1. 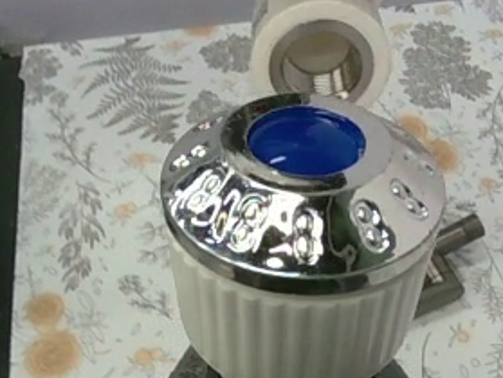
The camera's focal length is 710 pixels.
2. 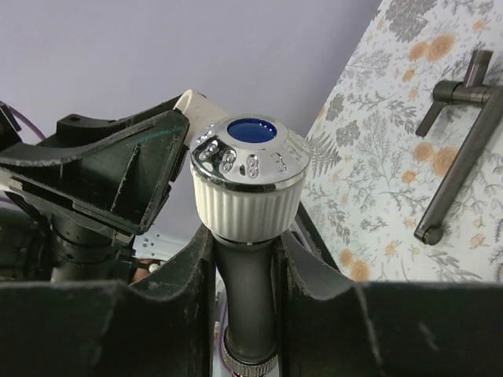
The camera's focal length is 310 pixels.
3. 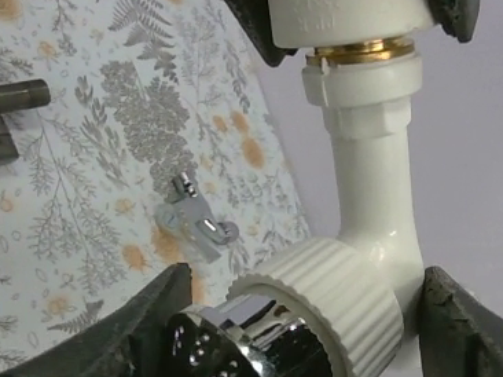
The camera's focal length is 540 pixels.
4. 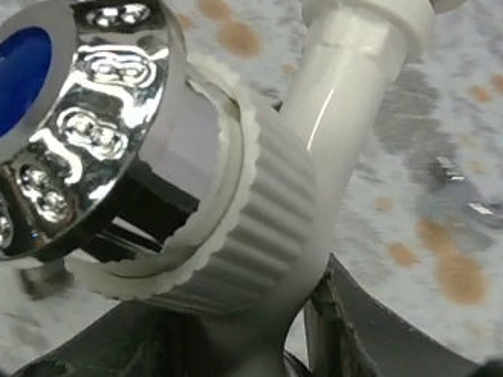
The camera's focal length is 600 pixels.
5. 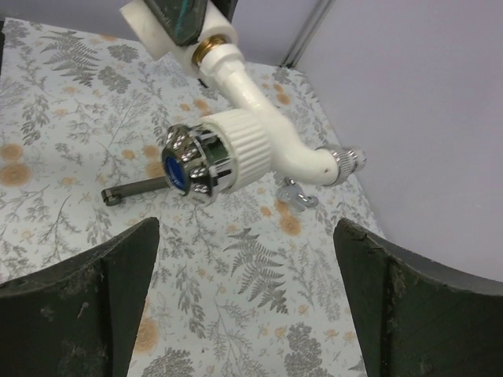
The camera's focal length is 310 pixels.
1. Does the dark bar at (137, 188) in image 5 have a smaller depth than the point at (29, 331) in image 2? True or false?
false
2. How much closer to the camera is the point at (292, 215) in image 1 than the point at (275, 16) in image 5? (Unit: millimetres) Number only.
718
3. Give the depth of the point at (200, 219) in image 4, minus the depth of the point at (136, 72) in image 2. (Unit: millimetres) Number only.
-549
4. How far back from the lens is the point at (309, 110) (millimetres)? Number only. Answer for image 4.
114
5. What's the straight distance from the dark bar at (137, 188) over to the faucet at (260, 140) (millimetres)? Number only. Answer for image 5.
381
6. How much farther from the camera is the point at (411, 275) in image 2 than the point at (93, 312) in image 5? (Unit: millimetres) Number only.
307
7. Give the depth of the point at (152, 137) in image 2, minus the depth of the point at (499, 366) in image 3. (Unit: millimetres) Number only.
108
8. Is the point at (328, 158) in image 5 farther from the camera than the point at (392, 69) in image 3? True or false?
true
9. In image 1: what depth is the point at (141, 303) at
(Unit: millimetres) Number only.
531
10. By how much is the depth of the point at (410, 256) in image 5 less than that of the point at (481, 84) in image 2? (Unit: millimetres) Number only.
257
